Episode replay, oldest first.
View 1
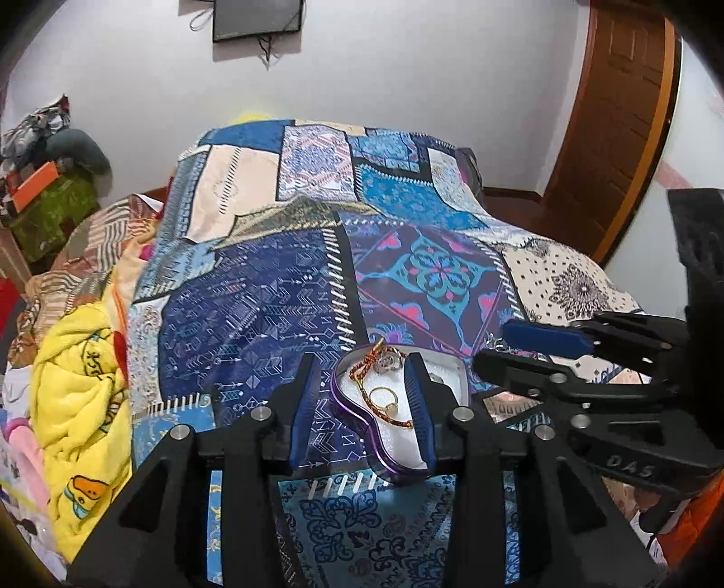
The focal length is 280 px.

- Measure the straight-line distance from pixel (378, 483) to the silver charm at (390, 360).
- 0.089 meters
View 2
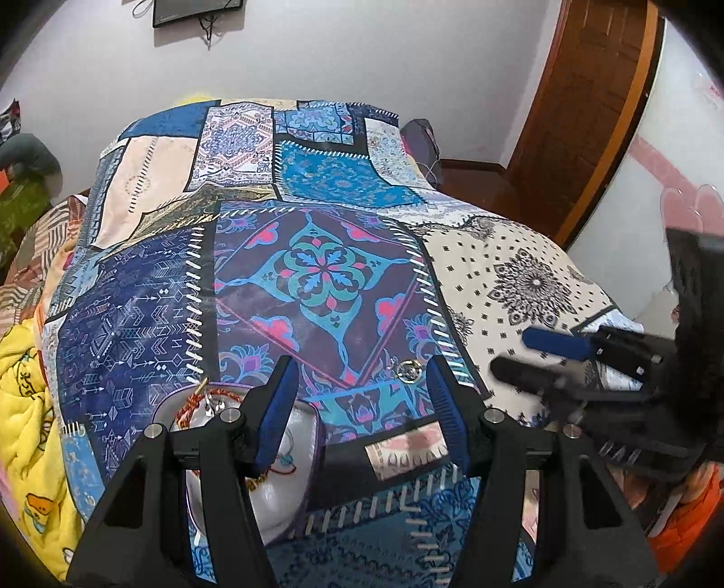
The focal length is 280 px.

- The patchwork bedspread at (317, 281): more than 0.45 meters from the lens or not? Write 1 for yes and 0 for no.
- 0
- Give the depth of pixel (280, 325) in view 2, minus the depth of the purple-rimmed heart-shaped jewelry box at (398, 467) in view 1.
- 0.067 meters
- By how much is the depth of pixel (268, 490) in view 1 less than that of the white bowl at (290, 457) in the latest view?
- 0.076 meters
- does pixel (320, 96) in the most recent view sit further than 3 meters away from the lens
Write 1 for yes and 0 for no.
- 0
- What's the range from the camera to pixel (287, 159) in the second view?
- 0.493 meters
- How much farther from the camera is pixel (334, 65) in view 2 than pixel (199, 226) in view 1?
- 0.609 meters
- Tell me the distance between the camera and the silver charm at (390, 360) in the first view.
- 0.196 meters
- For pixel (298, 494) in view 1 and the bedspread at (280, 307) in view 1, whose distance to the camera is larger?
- The bedspread at (280, 307) in view 1
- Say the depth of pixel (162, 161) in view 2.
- 0.396 meters
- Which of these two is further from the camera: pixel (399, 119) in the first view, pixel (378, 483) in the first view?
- Pixel (399, 119) in the first view
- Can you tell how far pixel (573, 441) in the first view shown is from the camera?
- 0.064 meters
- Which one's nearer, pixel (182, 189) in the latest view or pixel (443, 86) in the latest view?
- Pixel (182, 189) in the latest view
